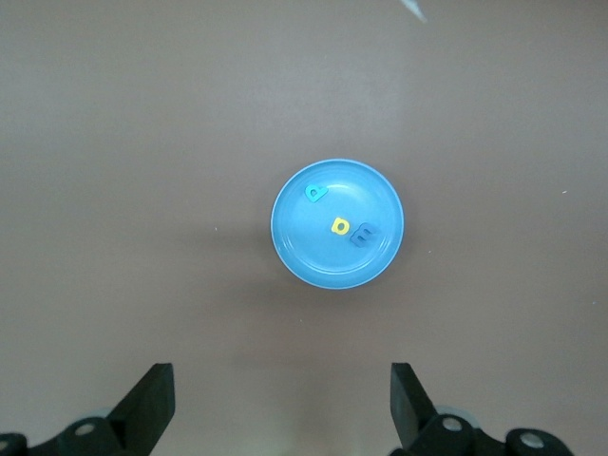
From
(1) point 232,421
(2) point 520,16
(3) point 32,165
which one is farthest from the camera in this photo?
(1) point 232,421

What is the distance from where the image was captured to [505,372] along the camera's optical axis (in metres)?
0.617

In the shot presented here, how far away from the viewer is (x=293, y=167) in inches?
21.90

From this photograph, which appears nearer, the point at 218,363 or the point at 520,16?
the point at 520,16

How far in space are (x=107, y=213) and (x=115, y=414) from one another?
532mm

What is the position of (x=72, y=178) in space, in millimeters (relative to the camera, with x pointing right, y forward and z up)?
(-363, 566, 84)

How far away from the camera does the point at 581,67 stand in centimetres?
52.0

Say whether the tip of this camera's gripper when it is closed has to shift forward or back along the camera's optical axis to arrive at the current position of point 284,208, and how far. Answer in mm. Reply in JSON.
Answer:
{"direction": "forward", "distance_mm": 390}

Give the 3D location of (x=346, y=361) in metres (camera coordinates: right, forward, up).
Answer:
(0.066, 0.618, -0.217)

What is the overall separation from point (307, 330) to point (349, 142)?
1.011ft

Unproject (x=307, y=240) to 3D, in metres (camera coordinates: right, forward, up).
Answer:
(0.001, 0.570, -0.013)

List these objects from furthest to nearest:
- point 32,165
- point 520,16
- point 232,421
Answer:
point 232,421 > point 32,165 > point 520,16

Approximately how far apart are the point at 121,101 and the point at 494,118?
1.809 feet

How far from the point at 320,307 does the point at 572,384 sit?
449 millimetres

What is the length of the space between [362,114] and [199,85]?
24.3 cm

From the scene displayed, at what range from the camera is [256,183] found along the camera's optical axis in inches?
22.14

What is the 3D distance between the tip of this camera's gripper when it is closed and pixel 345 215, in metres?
0.414

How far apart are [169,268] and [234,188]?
169mm

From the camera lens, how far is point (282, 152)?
0.552 metres

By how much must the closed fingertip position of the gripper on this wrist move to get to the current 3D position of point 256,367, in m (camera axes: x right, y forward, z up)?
(-0.074, 0.459, -0.167)

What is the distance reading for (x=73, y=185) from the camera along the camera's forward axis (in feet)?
1.865

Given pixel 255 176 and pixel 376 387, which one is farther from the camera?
pixel 376 387

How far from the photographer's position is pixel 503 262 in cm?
57.9

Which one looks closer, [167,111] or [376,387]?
[167,111]

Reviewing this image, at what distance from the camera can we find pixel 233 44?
0.523m

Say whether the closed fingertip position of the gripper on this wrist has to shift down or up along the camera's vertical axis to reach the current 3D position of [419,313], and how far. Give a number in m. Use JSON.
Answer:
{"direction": "down", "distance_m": 0.071}

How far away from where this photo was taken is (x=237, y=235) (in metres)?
0.579
